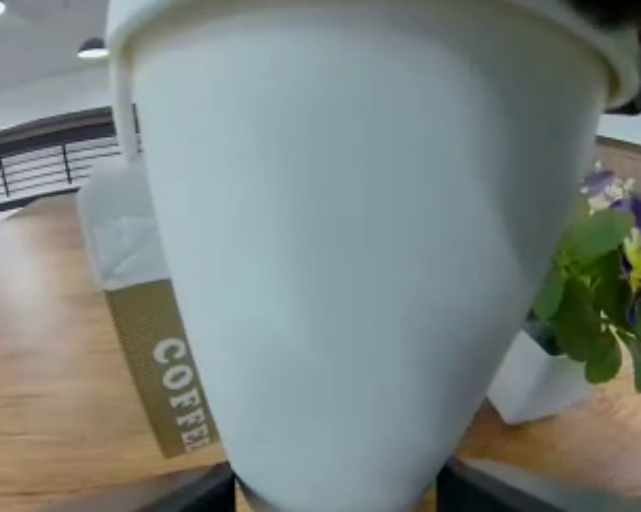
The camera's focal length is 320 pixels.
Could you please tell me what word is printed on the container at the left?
The word "COFFEE" is printed on it in pale letters.
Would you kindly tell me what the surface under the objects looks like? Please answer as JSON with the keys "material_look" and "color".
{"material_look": "wood grain", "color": "light brown"}
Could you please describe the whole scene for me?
A large, plain white tapered container fills the middle of the view, very close to the camera. Behind it on the left is another white container with a brown band, and on the right is a leafy plant with flowers in a white pot. They appear to be in an indoor space, with a dark railing in the background.
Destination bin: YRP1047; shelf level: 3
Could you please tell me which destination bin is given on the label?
The destination bin is YRP1047.
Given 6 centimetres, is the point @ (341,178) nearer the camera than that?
Yep
